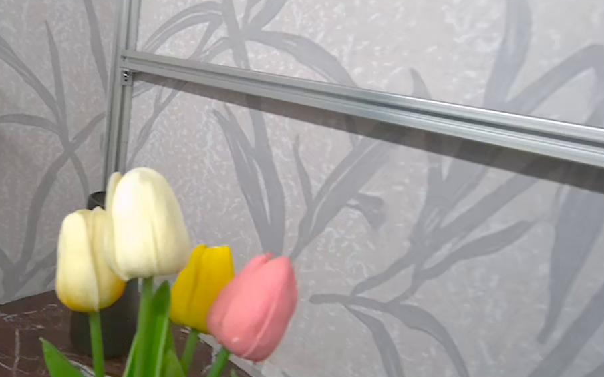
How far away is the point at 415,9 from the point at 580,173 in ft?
0.72

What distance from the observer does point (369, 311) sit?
610 mm

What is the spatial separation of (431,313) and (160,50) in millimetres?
564

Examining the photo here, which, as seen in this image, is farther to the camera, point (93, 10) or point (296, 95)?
point (93, 10)

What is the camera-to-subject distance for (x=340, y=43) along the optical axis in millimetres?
599

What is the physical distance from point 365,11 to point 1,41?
53.5cm

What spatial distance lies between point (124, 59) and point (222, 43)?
215mm

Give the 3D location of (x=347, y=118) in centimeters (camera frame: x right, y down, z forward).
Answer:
(4.9, -8.2, 60.4)

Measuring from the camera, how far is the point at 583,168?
0.49m

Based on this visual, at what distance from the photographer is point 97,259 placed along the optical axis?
0.19 m

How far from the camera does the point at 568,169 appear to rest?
0.50m

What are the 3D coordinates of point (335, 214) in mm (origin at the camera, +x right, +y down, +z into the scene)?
(36, 32, 622)

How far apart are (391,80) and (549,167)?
0.573 ft

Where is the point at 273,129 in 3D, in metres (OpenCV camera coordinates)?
(-0.046, -0.080, 0.660)

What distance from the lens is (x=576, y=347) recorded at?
0.51m

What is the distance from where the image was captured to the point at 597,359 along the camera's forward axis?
50.2cm

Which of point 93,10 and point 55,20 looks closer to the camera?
point 55,20

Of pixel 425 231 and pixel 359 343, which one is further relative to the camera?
pixel 359 343

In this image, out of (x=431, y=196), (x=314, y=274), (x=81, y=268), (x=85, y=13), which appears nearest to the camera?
(x=81, y=268)

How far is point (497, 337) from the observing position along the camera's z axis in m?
0.54

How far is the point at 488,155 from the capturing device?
1.740 feet

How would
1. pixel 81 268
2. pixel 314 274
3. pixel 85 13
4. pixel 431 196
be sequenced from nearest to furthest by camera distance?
pixel 81 268
pixel 431 196
pixel 314 274
pixel 85 13

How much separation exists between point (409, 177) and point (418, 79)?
0.343ft
